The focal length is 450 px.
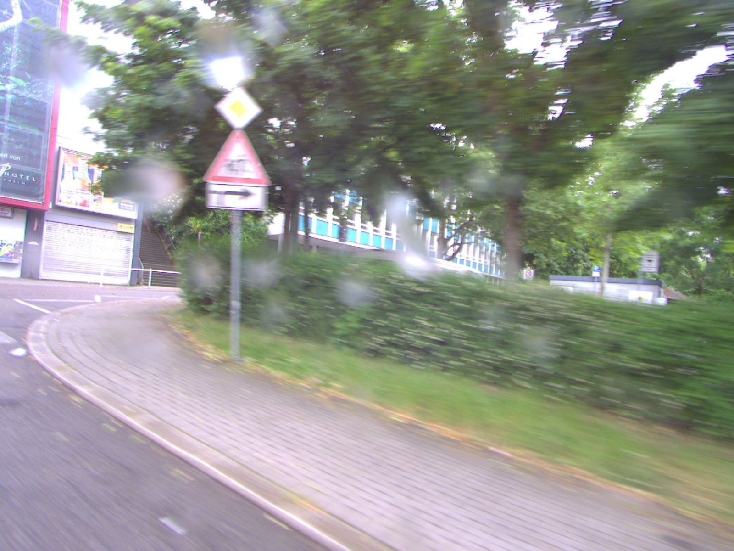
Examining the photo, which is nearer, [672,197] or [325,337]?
[672,197]

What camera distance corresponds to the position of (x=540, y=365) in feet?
18.4

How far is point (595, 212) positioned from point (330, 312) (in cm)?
1776

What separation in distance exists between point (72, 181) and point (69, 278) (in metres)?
4.70

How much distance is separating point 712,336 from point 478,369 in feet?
8.69

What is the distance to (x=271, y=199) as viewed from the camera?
12.4 m

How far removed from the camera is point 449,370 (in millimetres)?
6463

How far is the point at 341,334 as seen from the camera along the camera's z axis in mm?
7111

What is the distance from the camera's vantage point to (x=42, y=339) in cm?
688

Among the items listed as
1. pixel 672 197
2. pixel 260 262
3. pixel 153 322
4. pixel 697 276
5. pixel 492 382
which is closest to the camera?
pixel 672 197

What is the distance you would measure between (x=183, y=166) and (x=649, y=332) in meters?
7.03

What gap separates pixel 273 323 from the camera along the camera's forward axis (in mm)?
8377

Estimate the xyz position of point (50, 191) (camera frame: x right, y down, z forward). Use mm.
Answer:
(-15067, -3825, 22006)

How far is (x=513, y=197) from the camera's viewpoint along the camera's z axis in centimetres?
678

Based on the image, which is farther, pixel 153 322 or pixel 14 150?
pixel 14 150

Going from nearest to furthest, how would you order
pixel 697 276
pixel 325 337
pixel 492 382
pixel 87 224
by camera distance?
pixel 492 382 → pixel 325 337 → pixel 87 224 → pixel 697 276

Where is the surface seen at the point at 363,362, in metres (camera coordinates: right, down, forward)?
(-0.05, 1.27, 6.82)

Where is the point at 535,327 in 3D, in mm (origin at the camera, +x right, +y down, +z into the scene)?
(2086, 622, 5559)

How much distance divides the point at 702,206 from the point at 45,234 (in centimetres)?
2648

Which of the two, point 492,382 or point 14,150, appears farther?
point 14,150

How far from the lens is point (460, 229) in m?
23.0

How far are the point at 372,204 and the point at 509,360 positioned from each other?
129 inches

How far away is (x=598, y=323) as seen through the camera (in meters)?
5.14
